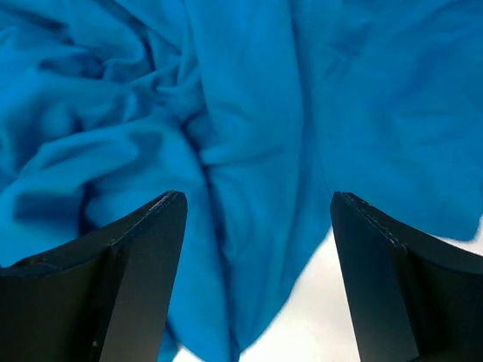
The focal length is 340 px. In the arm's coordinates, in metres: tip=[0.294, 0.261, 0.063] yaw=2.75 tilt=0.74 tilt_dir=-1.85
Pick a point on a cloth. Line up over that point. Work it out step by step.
Cloth: pixel (257, 79)
Going straight down, the gripper lands at: (265, 181)
Gap right in the picture ≈ -0.004 m
Gap up in the picture ≈ 0.055 m
Picture right, in the arm's axes = (cos(yaw), sin(yaw)) = (cos(2.75), sin(2.75)) = (-0.924, 0.382)
Picture up, in the arm's axes = (-sin(yaw), cos(yaw)) = (-0.382, -0.924)
Move = gap right × picture right + gap up × picture up = -0.004 × (-0.924, 0.382) + 0.055 × (-0.382, -0.924) = (-0.017, -0.052) m
Goal = tip + move = (0.294, 0.261) + (-0.017, -0.052) = (0.277, 0.209) m
Distance to move = √((-0.017)² + (-0.052)²) = 0.055 m
Already lined up (within 0.02 m)? 0.055 ≥ 0.02, so no
